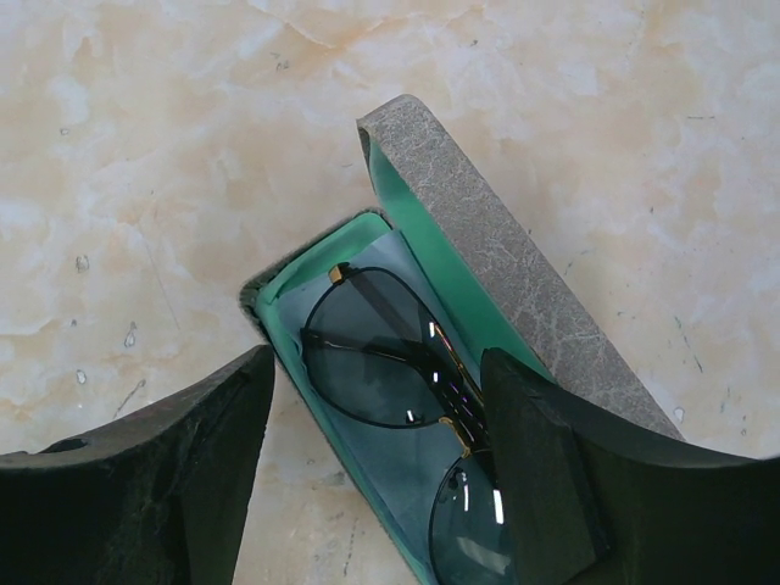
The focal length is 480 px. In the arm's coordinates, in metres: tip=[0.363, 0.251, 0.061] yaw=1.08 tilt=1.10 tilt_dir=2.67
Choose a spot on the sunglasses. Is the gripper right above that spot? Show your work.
Sunglasses: at (366, 366)
Going straight down, the gripper lands at: (381, 367)
Error right in the picture ≈ -0.005 m
Error up in the picture ≈ 0.001 m
Picture right, in the arm's axes = (cos(yaw), sin(yaw)) = (cos(1.08), sin(1.08)) = (0.471, 0.882)
Picture up, in the arm's axes = (-sin(yaw), cos(yaw)) = (-0.882, 0.471)
Move = error right · picture right + error up · picture up = -0.005 · (0.471, 0.882) + 0.001 · (-0.882, 0.471) = (-0.003, -0.004) m
New position = tip + move = (0.363, 0.251) + (-0.003, -0.004) = (0.360, 0.247) m
Distance to move = √((-0.003)² + (-0.004)²) = 0.005 m
Lined up (within 0.02 m)? 0.005 < 0.02, so yes
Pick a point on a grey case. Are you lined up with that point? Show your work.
Grey case: at (488, 232)
Going straight down, the gripper lands at: (381, 367)
Error right in the picture ≈ 0.029 m
Error up in the picture ≈ 0.027 m
Picture right, in the arm's axes = (cos(yaw), sin(yaw)) = (cos(1.08), sin(1.08)) = (0.471, 0.882)
Picture up, in the arm's axes = (-sin(yaw), cos(yaw)) = (-0.882, 0.471)
Move = error right · picture right + error up · picture up = 0.029 · (0.471, 0.882) + 0.027 · (-0.882, 0.471) = (-0.010, 0.038) m
New position = tip + move = (0.363, 0.251) + (-0.010, 0.038) = (0.353, 0.289) m
Distance to move = √((-0.010)² + 0.038²) = 0.039 m
Lined up (within 0.02 m)? 0.039 ≥ 0.02, so no
